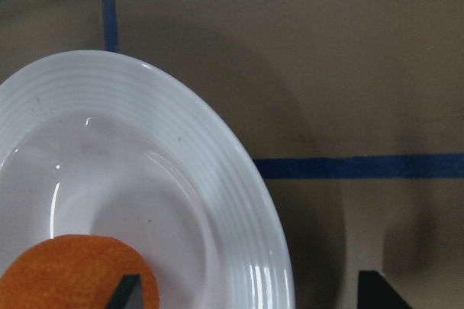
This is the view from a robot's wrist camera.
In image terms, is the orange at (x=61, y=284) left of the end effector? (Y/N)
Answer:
Y
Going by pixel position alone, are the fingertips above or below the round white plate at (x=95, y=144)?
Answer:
In the frame, the fingertips are below the round white plate at (x=95, y=144).
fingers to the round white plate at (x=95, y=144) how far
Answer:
It measures 10.8 cm.
